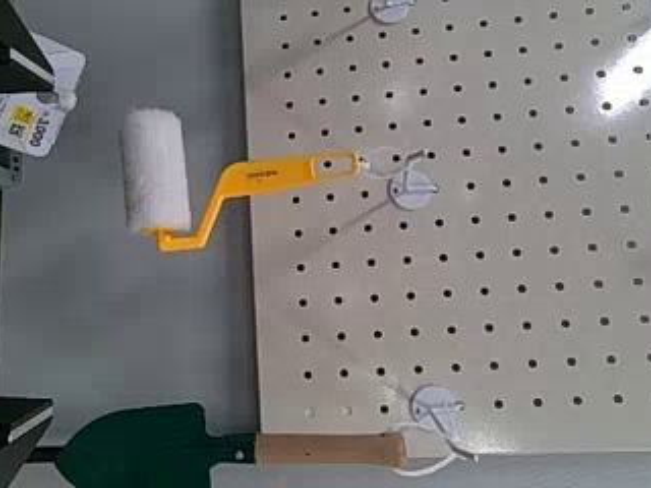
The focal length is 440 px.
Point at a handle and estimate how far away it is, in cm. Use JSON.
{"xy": [281, 450], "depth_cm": 26.2}
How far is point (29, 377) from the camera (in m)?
0.413
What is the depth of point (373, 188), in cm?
37.0
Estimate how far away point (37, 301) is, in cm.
42.3
